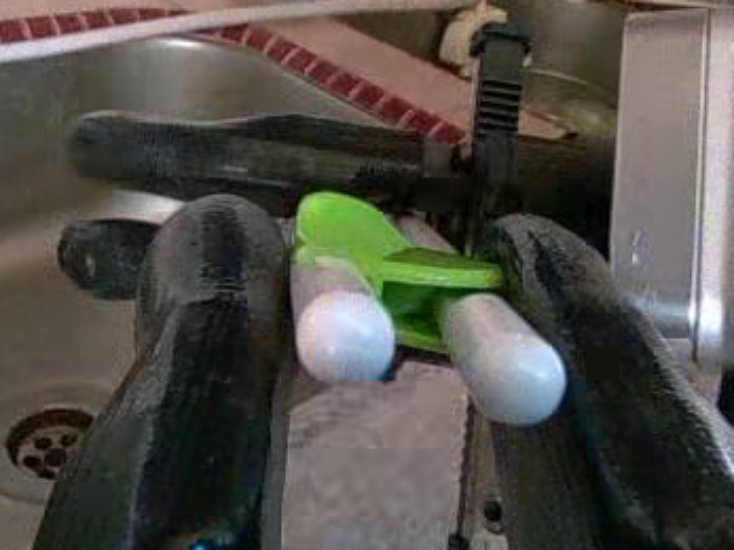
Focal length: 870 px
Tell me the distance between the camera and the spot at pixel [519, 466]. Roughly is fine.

3 in

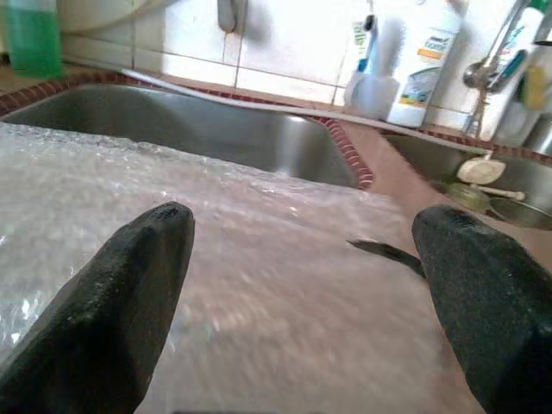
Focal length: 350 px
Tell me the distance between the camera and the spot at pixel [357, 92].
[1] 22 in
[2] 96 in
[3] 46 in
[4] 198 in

1

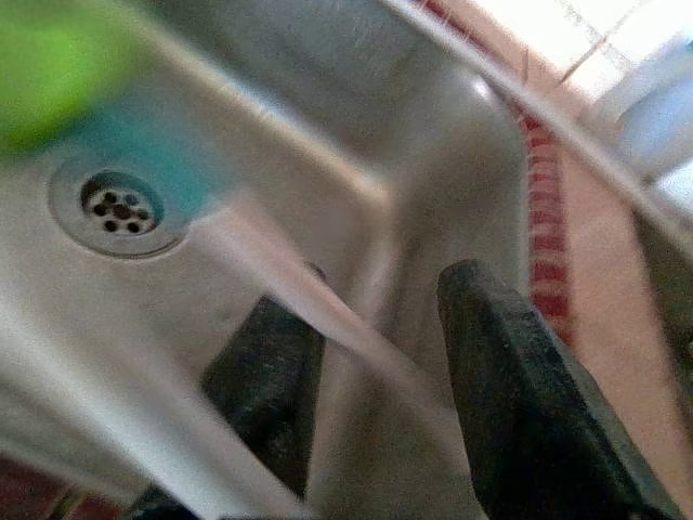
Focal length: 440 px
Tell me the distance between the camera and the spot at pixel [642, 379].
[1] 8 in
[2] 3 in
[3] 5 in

1

